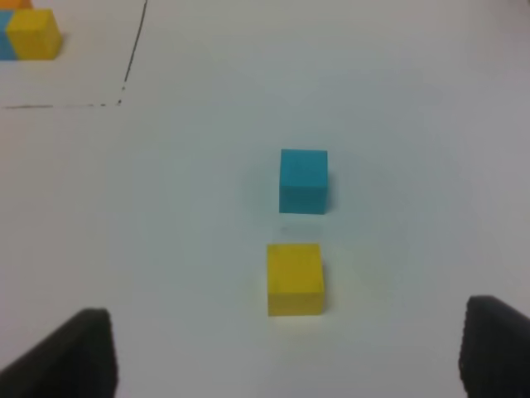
**What distance separates the loose blue block at 304,179 from the camera, in m?**
0.410 m

**How wide does the hand have to open to take the loose yellow block at 296,278, in m?**
0.040 m

